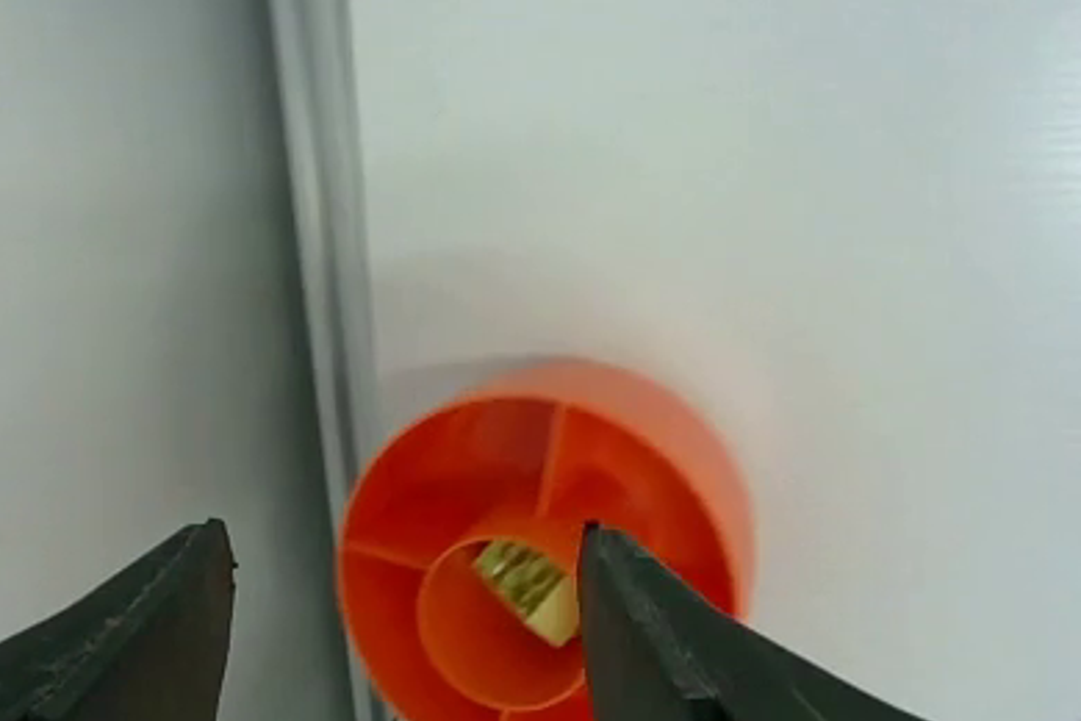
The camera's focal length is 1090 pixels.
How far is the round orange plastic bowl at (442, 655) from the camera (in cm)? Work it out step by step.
Actual span ≈ 15.9 cm
Edges: (403, 718), (677, 397)
Span in pixels = √((677 − 403)² + (718 − 397)²) = 422 px
Depth = focal length × actual span / span in pixels = 1090 × 15.9 / 422 = 41.1 cm
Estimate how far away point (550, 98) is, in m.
0.437
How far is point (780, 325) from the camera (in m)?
0.424
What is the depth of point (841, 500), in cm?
42.9
